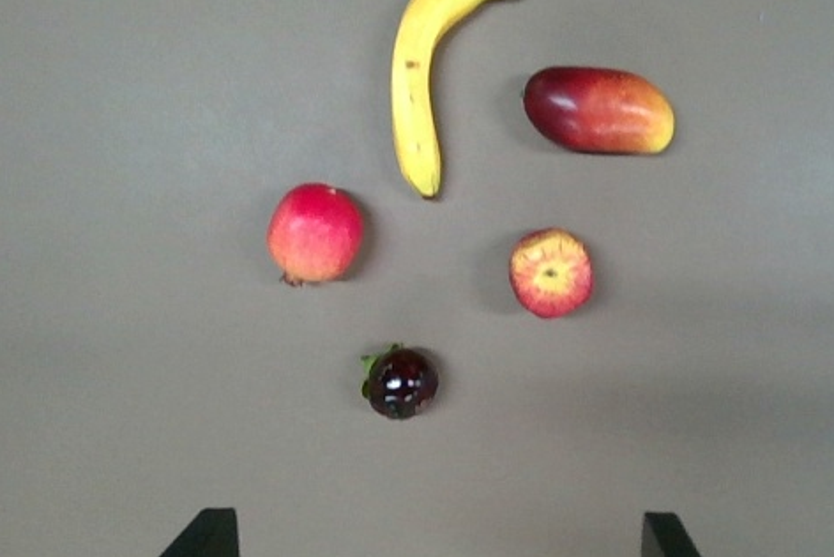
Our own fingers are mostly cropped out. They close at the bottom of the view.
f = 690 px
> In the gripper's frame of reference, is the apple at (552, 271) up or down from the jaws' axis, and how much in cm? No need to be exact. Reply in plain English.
For the arm to point straight at the apple at (552, 271), its up/down shift in the gripper's own frame is 4 centimeters up.
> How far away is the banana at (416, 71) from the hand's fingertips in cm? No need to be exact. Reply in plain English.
Measured from the fingertips, the banana at (416, 71) is 45 centimeters away.
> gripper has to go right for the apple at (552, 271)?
Yep
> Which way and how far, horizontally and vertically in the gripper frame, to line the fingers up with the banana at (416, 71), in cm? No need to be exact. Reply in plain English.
The in-plane displacement from the gripper axis to the banana at (416, 71) amounts to 4 centimeters left and 20 centimeters up.
